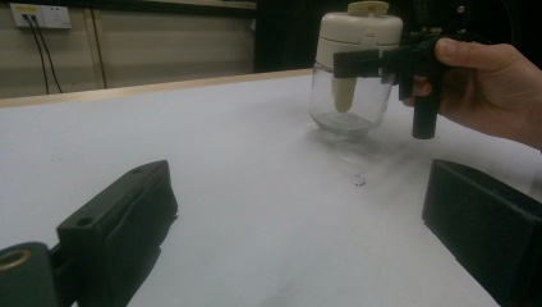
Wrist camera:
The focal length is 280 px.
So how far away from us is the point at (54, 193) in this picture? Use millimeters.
Looks like 201mm.

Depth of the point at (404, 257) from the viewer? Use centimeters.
Estimated at 19.0cm.

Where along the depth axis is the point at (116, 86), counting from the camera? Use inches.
It's roughly 54.5in from the lens.

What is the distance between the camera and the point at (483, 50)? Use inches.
Maybe 9.0in.

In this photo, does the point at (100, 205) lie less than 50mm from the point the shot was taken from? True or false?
false

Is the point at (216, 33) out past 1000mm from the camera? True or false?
true

